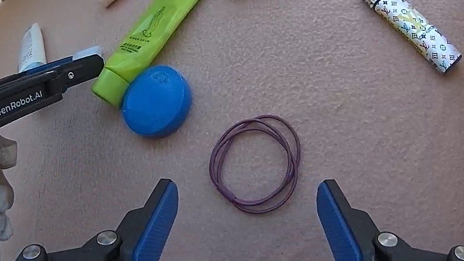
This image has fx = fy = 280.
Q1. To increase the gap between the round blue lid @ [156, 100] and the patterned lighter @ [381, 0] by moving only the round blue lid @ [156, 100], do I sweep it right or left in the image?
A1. Left.

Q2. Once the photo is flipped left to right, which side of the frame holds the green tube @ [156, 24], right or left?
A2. Right.

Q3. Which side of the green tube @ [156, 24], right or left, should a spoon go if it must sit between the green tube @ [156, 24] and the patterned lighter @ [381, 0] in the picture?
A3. Right.

